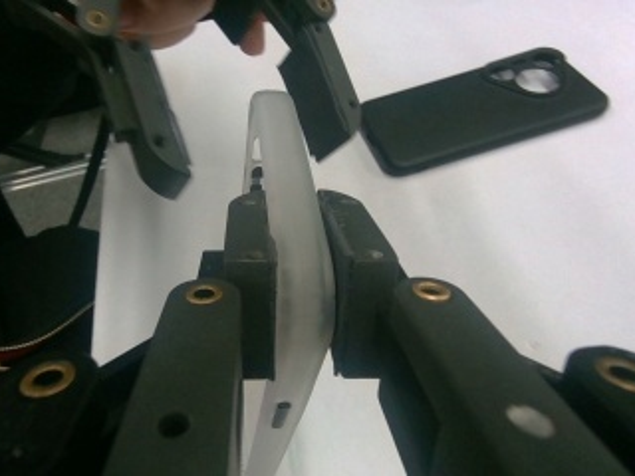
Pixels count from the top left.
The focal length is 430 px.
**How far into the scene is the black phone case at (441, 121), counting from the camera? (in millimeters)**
It's about 314 millimeters away.

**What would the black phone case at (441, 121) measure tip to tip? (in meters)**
I'd guess 0.163 meters.

